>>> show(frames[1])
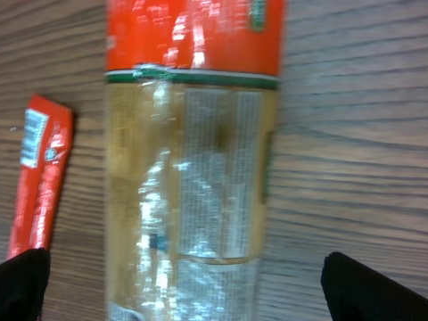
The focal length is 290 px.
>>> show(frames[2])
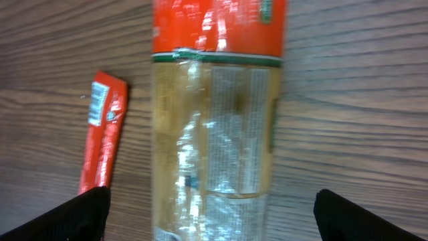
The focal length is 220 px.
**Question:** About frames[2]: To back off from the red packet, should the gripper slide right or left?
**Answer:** Right

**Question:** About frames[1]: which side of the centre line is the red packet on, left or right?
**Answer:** Left

